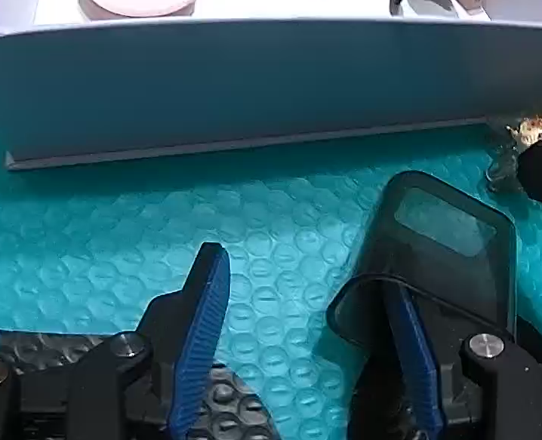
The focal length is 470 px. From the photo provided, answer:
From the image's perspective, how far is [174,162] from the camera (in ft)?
0.478

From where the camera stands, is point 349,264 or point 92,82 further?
point 349,264

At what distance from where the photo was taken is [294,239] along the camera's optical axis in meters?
0.142

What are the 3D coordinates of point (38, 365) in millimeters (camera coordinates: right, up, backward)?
(-64, -43, -113)

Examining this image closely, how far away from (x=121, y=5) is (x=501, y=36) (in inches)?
5.28

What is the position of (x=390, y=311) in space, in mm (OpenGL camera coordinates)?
(26, -21, -101)

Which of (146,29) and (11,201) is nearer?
(146,29)

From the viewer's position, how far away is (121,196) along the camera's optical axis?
0.138 metres

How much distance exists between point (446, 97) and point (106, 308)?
0.130 metres

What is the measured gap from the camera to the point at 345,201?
15.0 cm

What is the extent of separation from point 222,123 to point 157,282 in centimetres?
5.1

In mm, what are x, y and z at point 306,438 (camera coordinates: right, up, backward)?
(9, -61, -118)

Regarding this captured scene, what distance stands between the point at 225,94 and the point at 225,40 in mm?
22

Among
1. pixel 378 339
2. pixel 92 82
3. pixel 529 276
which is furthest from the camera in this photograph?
pixel 529 276

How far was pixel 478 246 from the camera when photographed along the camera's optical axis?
110mm

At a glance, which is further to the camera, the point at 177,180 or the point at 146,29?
the point at 177,180

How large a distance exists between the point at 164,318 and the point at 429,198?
7.4cm

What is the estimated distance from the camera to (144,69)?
107 millimetres

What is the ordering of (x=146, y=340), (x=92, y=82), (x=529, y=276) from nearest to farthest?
(x=146, y=340)
(x=92, y=82)
(x=529, y=276)

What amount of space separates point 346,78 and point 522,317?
0.101m

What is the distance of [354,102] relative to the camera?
0.141 meters

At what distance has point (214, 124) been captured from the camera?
13.6 centimetres

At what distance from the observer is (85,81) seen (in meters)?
0.106
